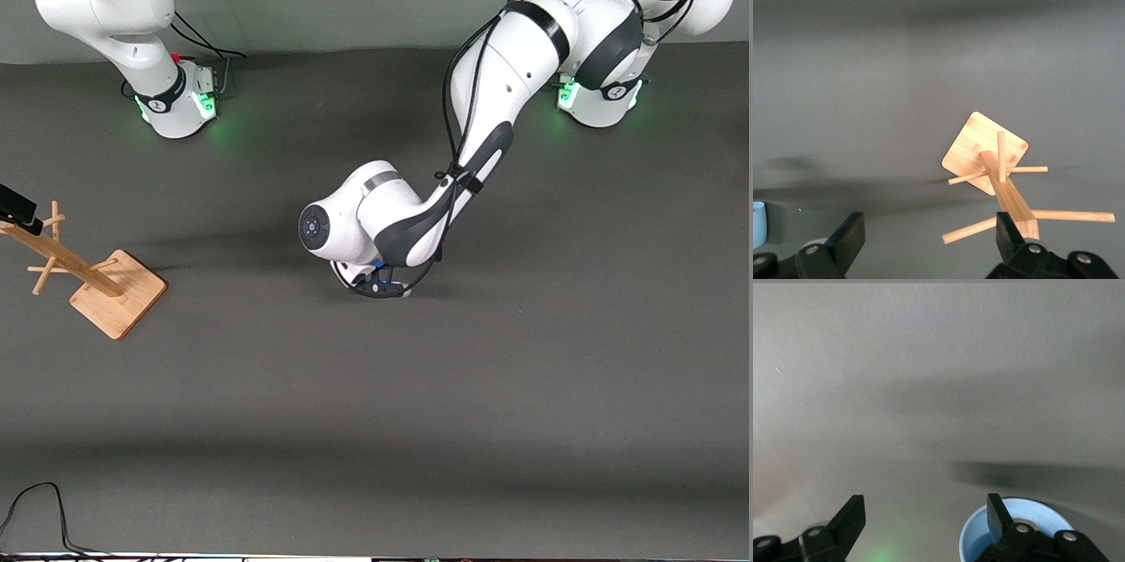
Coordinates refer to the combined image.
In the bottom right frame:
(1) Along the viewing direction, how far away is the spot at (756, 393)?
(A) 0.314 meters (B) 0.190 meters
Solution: (A) 0.314 meters
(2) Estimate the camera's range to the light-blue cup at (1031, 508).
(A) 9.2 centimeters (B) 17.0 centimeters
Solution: (B) 17.0 centimeters
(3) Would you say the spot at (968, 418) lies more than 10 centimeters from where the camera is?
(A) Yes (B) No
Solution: (A) Yes
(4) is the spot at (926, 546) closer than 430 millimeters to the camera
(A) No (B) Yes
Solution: (B) Yes
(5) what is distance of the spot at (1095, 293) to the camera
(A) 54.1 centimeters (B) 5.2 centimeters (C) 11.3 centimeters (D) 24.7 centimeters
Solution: (C) 11.3 centimeters
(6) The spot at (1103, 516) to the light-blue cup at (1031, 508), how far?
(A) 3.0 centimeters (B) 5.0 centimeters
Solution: (B) 5.0 centimeters
